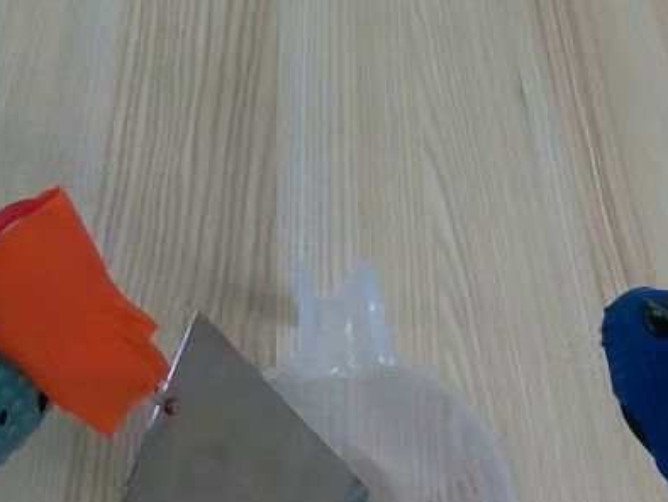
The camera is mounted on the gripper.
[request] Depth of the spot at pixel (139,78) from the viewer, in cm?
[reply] Estimated at 34.3 cm.
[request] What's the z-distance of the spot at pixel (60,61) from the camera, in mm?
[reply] Somewhere near 341 mm.
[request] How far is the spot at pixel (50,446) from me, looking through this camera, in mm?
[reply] The depth is 257 mm.
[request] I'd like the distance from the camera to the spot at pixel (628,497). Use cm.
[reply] Roughly 27.4 cm.
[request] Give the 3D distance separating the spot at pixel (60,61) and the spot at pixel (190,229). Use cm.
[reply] 11.3 cm
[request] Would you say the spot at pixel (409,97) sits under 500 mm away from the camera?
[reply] yes
